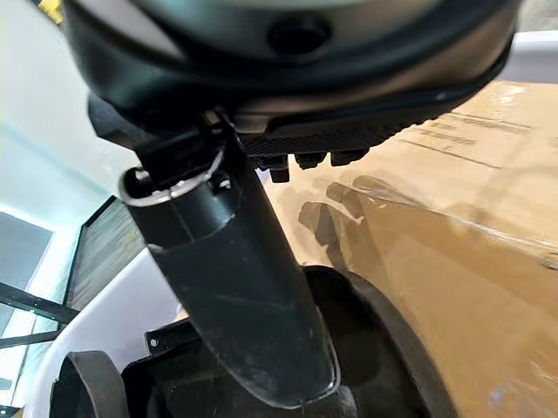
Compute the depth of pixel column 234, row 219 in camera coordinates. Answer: roughly 6.1cm
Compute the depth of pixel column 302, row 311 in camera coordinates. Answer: roughly 7.7cm
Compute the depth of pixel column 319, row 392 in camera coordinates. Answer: roughly 8.6cm
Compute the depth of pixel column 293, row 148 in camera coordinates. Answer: roughly 7.1cm
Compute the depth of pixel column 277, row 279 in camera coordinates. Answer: roughly 7.1cm
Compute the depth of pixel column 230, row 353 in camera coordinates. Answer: roughly 7.6cm
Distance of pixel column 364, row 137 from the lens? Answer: roughly 6.6cm
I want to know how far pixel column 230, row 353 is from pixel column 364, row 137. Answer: roughly 7.0cm
